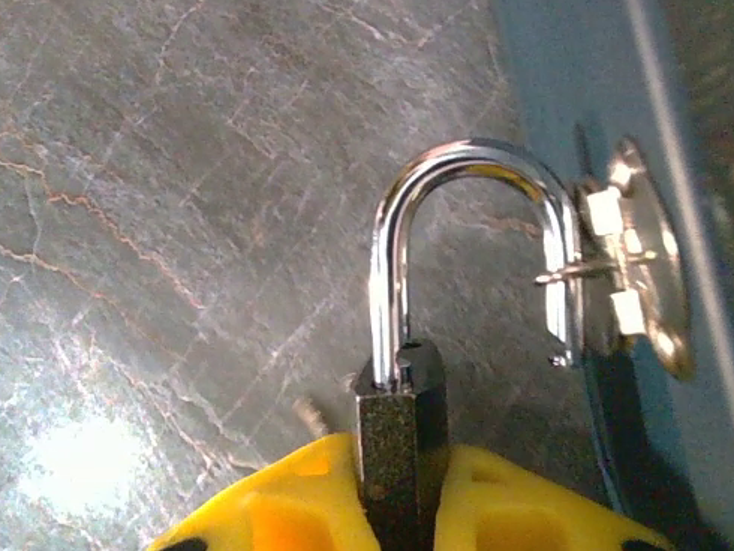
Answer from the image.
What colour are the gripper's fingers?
Yellow
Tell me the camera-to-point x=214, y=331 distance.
Approximately 124 millimetres.
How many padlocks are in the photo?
One
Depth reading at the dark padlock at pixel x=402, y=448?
Approximately 74 millimetres.
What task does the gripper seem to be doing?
Putting on or removing a padlock
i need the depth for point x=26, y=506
Approximately 128 millimetres.
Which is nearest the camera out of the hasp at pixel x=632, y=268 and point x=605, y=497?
The hasp at pixel x=632, y=268.
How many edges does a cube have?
Twelve
